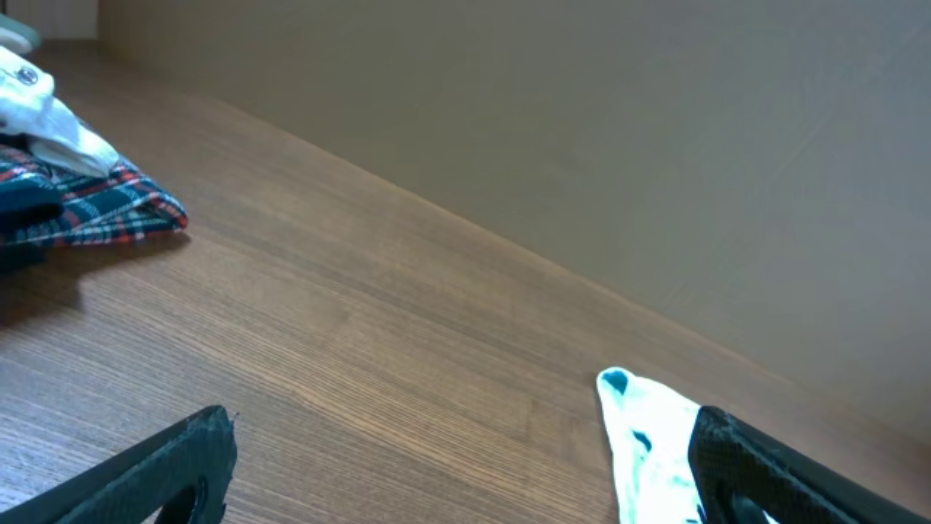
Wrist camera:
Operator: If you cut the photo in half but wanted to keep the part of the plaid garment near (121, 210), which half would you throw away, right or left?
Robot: Right.
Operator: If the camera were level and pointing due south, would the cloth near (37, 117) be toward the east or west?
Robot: East.
